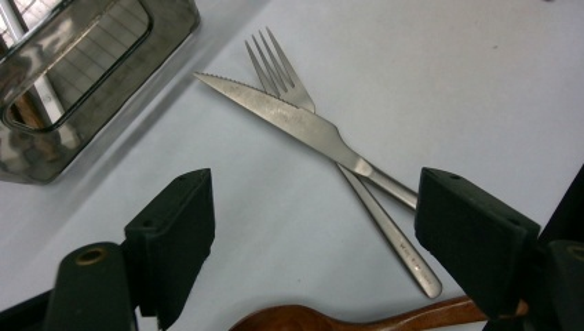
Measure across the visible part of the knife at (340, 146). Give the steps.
Real size ≈ 13.8 cm
Opposite edges: (227, 78), (412, 190)
Size in pixels = sqrt((412 - 227)^2 + (190 - 78)^2) = 216 px
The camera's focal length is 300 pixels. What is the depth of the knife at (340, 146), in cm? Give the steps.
Distance from the camera = focal length * real size / size in pixels = 300 * 13.8 / 216 = 19.2 cm
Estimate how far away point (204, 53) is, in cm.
20.2
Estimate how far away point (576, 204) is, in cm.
19.6
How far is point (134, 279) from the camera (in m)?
0.065
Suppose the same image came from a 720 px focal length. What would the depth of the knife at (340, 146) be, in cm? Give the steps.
Distance from the camera = focal length * real size / size in pixels = 720 * 13.8 / 216 = 46.0 cm
